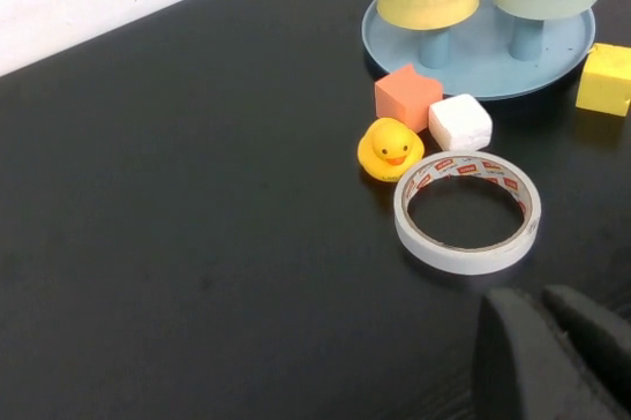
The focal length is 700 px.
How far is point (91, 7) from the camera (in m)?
0.684
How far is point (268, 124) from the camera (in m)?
0.567
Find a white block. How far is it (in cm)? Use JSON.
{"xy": [460, 124], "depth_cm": 50.5}
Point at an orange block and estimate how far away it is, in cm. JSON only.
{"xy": [404, 92], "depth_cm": 52.3}
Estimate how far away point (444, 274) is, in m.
0.449
